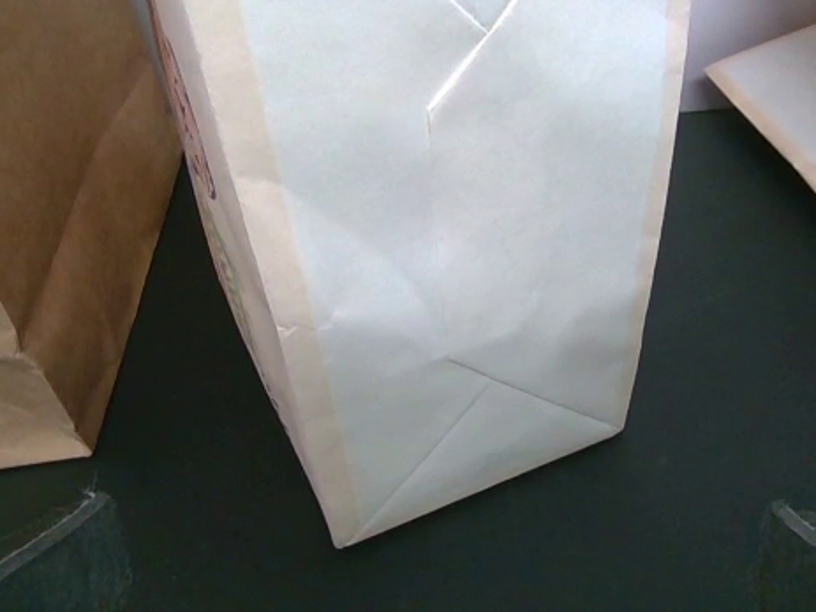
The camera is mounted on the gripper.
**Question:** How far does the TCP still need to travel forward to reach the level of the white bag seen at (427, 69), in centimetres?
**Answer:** 7.6 centimetres

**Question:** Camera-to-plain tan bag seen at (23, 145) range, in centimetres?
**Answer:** 24.8 centimetres

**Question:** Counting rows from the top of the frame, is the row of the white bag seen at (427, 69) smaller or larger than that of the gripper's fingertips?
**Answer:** smaller

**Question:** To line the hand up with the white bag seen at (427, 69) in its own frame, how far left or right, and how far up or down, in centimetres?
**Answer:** 0.3 centimetres left and 5.4 centimetres up

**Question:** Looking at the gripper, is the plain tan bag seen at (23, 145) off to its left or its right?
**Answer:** left

